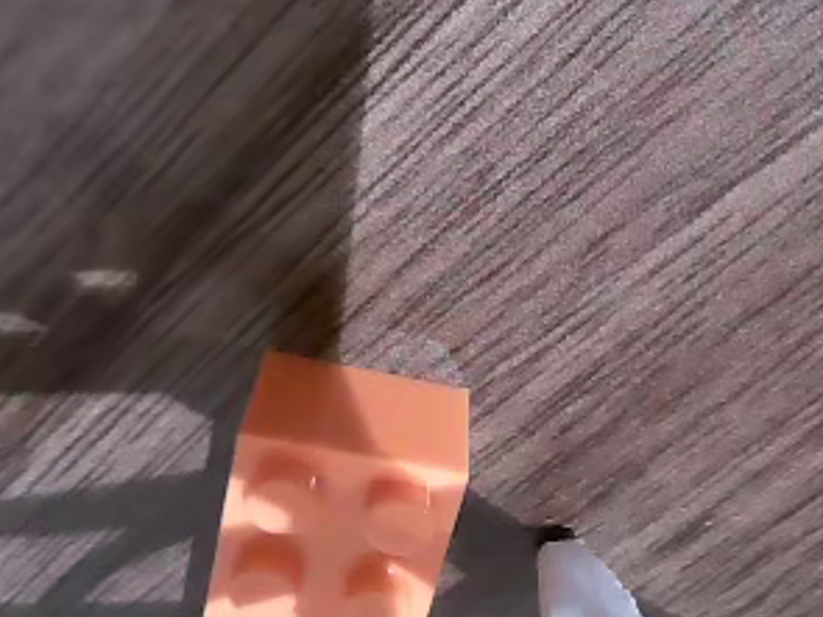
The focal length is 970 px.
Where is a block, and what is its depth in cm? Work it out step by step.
Location: (347, 476)
Opposite edges: (215, 552), (434, 596)
Span in the image = sqrt((434 - 215)^2 + (596 - 552)^2) = 223 px
Physical span: about 2.0 cm
Depth = focal length * physical span / span in the image = 970 * 2.0 / 223 = 8.7 cm
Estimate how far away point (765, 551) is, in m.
0.102
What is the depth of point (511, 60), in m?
0.085
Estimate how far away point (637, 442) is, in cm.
9.8
